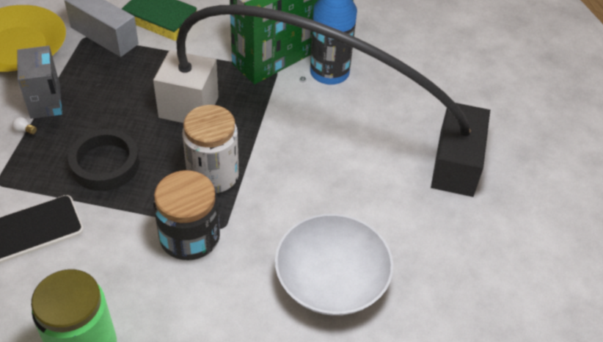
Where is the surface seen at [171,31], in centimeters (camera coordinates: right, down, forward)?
(-22.0, -23.6, 131.7)

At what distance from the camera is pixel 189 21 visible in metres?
1.05

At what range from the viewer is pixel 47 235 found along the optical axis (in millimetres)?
1057

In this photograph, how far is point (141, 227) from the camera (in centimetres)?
108.3

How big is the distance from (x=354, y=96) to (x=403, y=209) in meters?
0.23

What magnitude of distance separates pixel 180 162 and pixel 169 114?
8.9 centimetres

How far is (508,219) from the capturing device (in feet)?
3.67

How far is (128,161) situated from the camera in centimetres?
112.6

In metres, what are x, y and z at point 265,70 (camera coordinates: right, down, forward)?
(-0.058, -0.163, 1.268)

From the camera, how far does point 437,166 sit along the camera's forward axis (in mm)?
1108

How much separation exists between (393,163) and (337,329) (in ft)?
0.97

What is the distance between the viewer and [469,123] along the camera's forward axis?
1.14 m

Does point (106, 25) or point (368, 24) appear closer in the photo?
point (106, 25)

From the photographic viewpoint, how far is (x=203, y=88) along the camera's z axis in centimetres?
115.1

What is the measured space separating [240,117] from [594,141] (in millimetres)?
559

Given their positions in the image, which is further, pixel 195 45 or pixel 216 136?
pixel 195 45

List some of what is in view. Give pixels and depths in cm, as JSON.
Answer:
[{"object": "bowl", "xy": [334, 264], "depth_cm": 105.2}, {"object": "jar", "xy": [72, 311], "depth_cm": 86.0}]

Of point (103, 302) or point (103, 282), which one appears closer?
point (103, 302)
